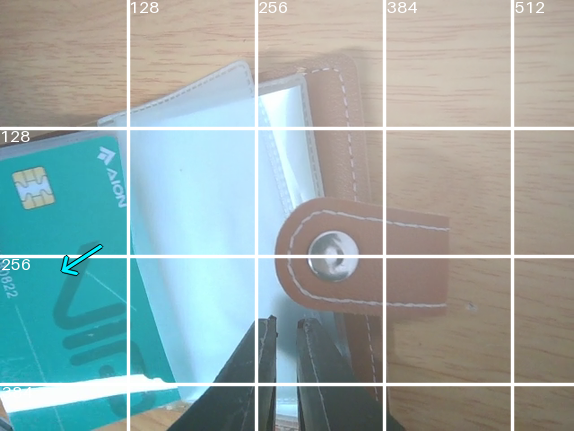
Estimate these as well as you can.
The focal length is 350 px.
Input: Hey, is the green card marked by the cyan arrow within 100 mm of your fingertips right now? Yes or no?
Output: Yes.
